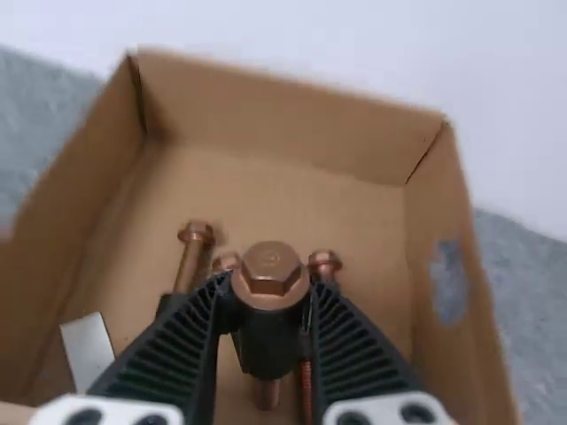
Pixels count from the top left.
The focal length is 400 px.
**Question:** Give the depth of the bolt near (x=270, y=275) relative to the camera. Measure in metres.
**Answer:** Approximately 0.112m.

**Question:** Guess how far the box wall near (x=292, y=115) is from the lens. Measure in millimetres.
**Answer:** Depth: 247mm.

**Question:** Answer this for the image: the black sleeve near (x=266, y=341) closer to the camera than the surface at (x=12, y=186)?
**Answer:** Yes.

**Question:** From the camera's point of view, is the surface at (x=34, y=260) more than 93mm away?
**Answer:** Yes.

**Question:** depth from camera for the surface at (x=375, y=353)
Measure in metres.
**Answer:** Roughly 0.093m from the viewpoint.

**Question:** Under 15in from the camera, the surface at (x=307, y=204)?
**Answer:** Yes.

